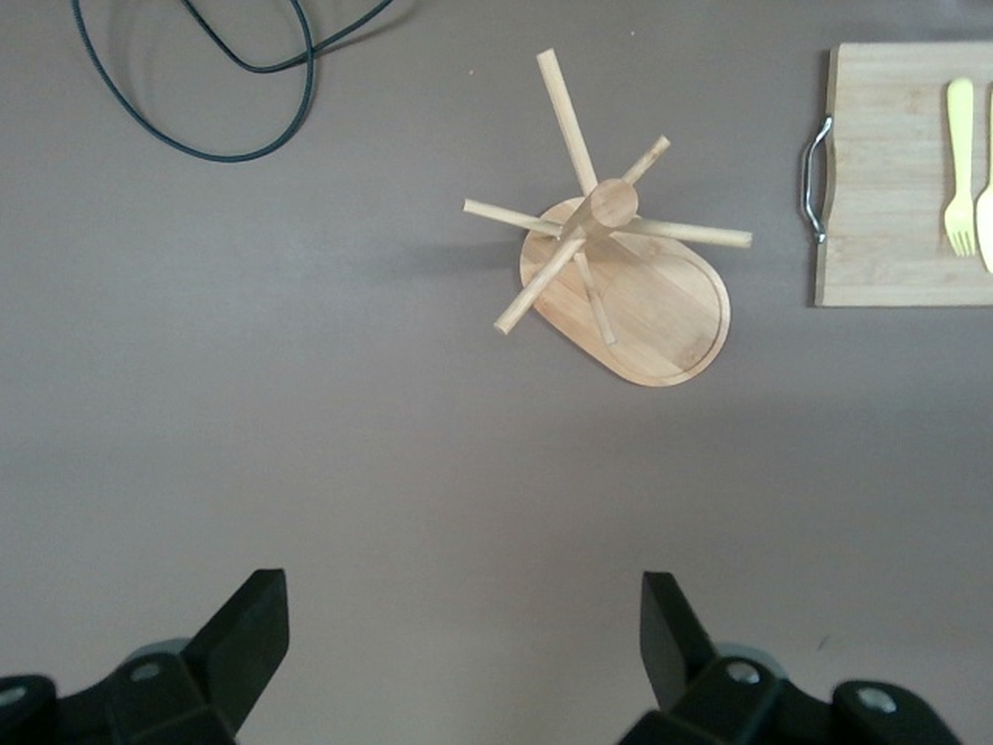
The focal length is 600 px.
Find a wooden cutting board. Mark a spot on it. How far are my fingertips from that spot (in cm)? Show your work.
Where the fingertips would meet: pixel (463, 606), depth ~ 16.4 cm
Wooden cutting board: pixel (885, 233), depth ~ 56.6 cm
Forward = object depth - fingertip depth = 56.6 - 16.4 = 40.2 cm
Right of the fingertips ~ 37.4 cm
Down from the fingertips ~ -20.0 cm
Straight-line distance = sqrt(forward**2 + right**2 + down**2) = sqrt(40.2**2 + 37.4**2 + (-20.0)**2) = 58.4 cm
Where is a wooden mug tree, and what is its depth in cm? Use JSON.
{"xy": [621, 264], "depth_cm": 57.8}
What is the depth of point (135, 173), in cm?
57.7
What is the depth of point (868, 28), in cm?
55.5
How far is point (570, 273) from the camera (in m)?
0.576
